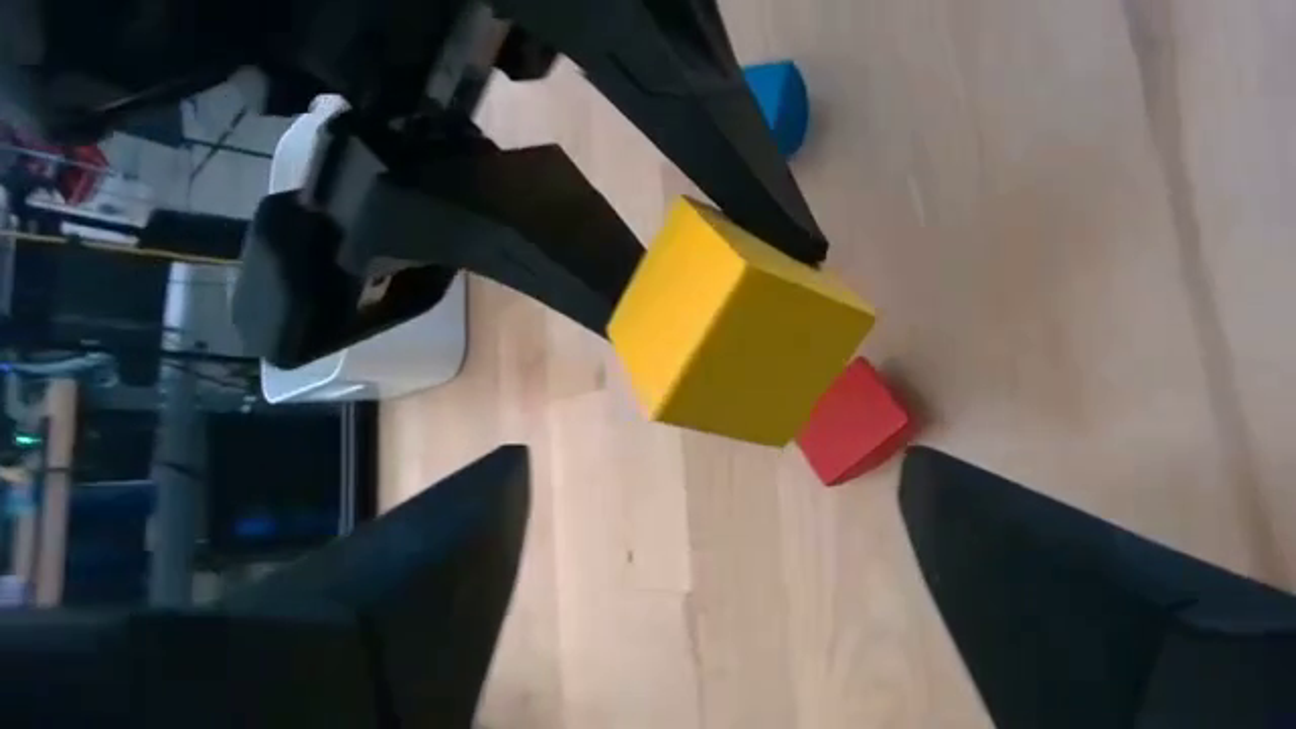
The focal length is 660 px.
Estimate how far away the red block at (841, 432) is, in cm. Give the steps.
Real size ≈ 3.7 cm
Edges: (808, 459), (892, 393)
Size in the image = √((892 - 808)² + (459 - 393)²) = 107 px
Depth = focal length · real size / size in the image = 660 · 3.7 / 107 = 22.8 cm
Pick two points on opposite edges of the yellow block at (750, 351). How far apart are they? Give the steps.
Real size ≈ 3.8 cm
Edges: (631, 283), (821, 392)
Size in the image = √((821 - 631)² + (392 - 283)²) = 219 px
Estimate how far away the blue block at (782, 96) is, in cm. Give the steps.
Real size ≈ 3.2 cm
Edges: (766, 64), (803, 138)
Size in the image = √((803 - 766)² + (138 - 64)²) = 83 px
Depth = focal length · real size / size in the image = 660 · 3.2 / 83 = 25.4 cm
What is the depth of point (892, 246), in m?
0.240
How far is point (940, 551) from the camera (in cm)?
9.4
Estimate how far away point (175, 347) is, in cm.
280.6
